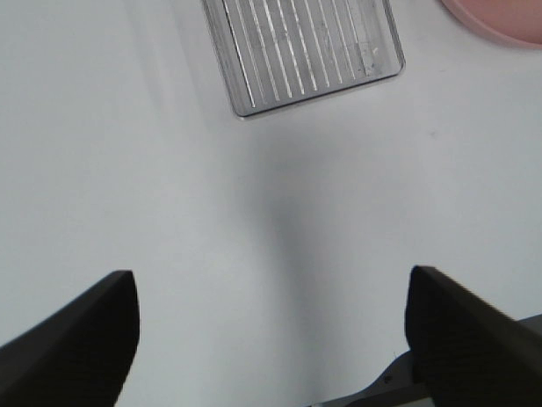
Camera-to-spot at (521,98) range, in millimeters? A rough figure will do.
372 millimetres.
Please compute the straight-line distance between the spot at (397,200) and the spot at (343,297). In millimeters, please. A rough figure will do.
94 millimetres.
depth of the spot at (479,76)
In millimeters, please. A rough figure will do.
370 millimetres.
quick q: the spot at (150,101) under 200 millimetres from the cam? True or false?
False.
